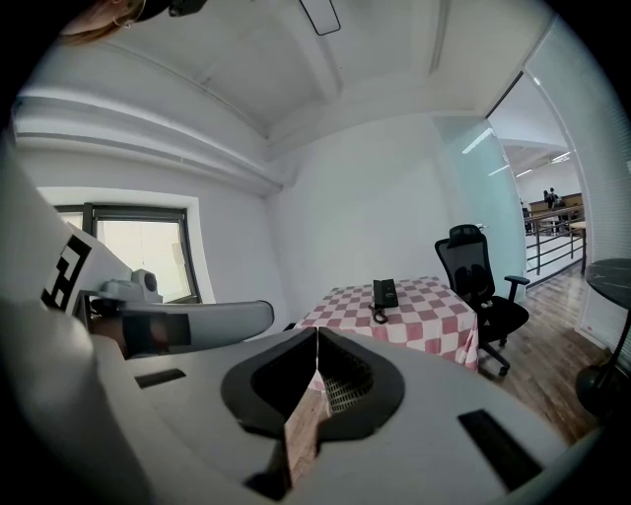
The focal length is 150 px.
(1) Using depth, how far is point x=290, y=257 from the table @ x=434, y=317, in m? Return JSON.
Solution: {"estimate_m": 1.73}
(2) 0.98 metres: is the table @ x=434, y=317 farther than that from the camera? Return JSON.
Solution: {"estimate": false}
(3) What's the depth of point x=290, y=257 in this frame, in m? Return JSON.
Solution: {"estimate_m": 1.98}
